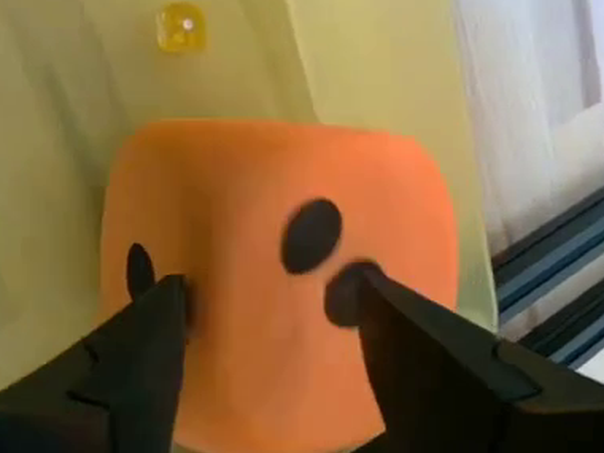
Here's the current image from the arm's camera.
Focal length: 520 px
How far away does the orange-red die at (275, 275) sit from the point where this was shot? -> around 10.6 centimetres
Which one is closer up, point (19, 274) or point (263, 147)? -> point (263, 147)
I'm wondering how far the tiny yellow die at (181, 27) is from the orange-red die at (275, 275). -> around 10.7 centimetres
